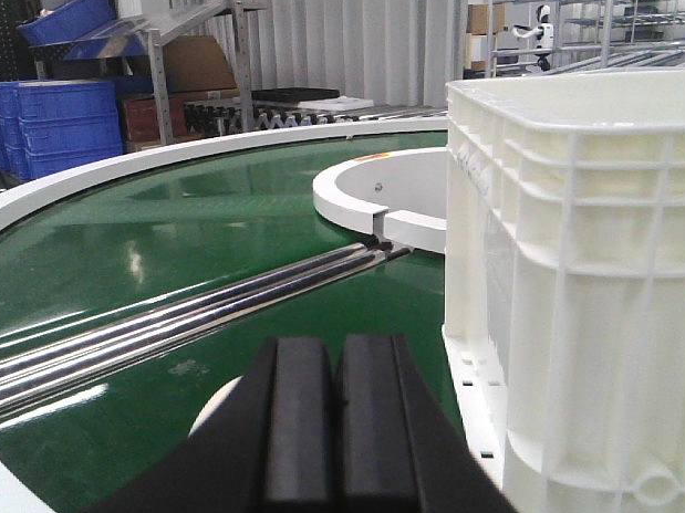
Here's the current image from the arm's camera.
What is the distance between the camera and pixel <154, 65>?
211.5cm
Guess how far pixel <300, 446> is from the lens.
8.6cm
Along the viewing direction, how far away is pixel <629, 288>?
21.5cm
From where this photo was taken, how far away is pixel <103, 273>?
69.4cm
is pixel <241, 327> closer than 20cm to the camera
no
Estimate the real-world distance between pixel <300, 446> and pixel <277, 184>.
105.3cm
